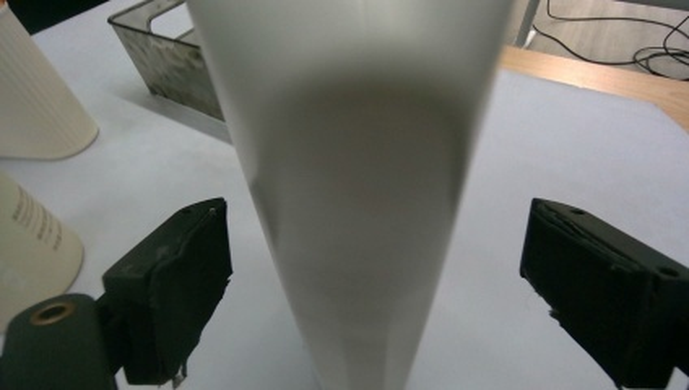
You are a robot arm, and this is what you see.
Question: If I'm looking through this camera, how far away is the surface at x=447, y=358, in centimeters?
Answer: 18.9 centimeters

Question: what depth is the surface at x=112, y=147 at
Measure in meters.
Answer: 0.317 meters

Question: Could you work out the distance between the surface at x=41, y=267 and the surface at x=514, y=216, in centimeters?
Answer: 30.0 centimeters

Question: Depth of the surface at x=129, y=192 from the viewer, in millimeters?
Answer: 280 millimeters

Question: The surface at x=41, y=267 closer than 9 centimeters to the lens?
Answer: nope

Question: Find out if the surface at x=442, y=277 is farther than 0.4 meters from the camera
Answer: nope

